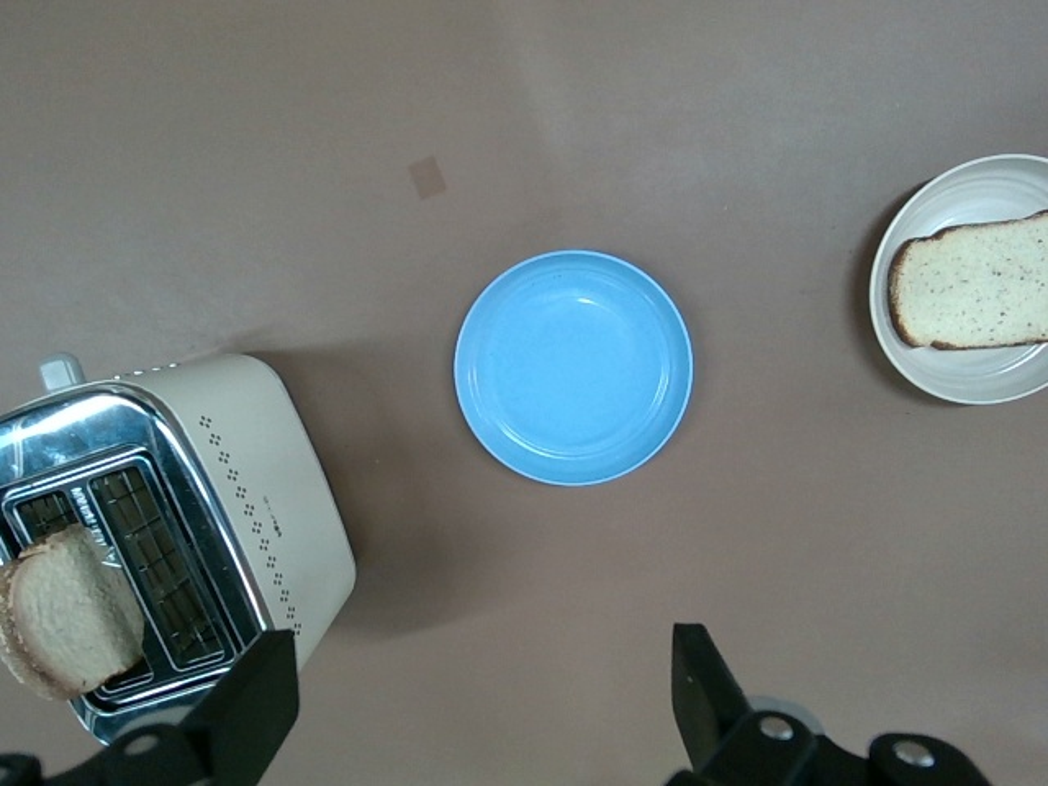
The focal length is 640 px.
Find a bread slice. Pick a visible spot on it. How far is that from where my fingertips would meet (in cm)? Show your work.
Where the fingertips would meet: at (489, 639), depth ≈ 16.4 cm
Bread slice: at (966, 285), depth ≈ 51.2 cm
Ahead = object depth - fingertip depth = 51.2 - 16.4 = 34.8 cm
Right of the fingertips ≈ 36.7 cm
Down from the fingertips ≈ -15.5 cm
Total distance = √(ahead² + right² + down²) = √(34.8² + 36.7² + (-15.5)²) = 52.9 cm
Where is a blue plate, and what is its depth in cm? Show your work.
Pixel: (573, 352)
Edges: (456, 367), (691, 367)
Apparent size = 691 - 456 = 235 px
Physical size ≈ 19.8 cm
Depth = focal length × physical size / apparent size = 640 × 19.8 / 235 = 53.9 cm
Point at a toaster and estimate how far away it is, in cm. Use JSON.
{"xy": [187, 465], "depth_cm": 39.1}
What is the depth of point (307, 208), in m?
0.536
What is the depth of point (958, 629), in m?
0.585
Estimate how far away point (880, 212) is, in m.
0.522
